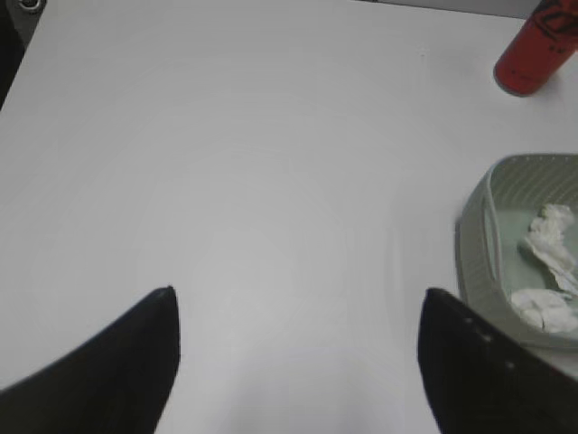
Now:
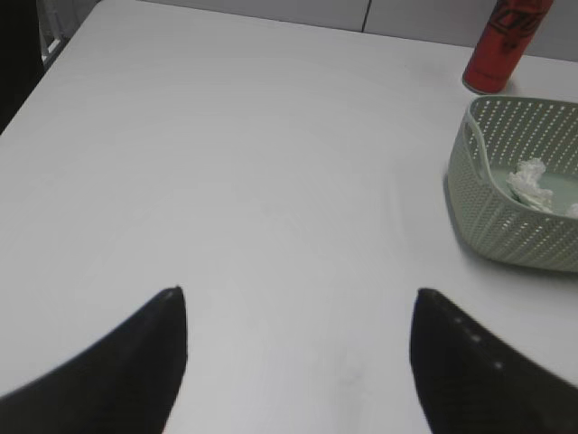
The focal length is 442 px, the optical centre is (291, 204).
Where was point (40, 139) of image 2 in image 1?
[6, 193]
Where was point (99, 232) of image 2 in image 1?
[78, 313]
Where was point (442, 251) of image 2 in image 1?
hidden
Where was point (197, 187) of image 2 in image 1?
[177, 246]
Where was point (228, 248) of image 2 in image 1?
[212, 324]
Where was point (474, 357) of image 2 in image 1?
on the gripper
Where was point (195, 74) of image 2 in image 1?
[169, 83]
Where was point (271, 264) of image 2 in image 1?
[256, 342]
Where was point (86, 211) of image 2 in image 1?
[62, 286]
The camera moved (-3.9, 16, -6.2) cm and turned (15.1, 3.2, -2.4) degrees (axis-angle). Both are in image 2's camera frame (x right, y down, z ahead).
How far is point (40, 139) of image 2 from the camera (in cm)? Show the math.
In image 1: (6, 193)
Lens distortion: small
Without the rotation = (6, 193) rotated by (-15.1, -3.2, 2.4) degrees = (-40, 300)
Parallax in y = 300 - 139 = 161 px
Pixels from centre = 300 - 204 = 96 px
Depth = (focal length * move down - pixels from centre * move ahead) / parallax = (442 * 16 - 96 * (-6.2)) / 161 = (7072 - (-595.2)) / 161 = 7667.2 / 161 = 47.6 cm
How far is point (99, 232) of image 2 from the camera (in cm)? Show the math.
In image 1: (78, 313)
Lens distortion: small
Without the rotation = (78, 313) rotated by (-15.1, -3.2, 2.4) degrees = (13, 443)
Parallax in y = 443 - 232 = 211 px
Pixels from centre = 443 - 204 = 239 px
Depth = (focal length * move down - pixels from centre * move ahead) / parallax = (442 * 16 - 239 * (-6.2)) / 211 = (7072 - (-1481.8)) / 211 = 8553.8 / 211 = 40.5 cm
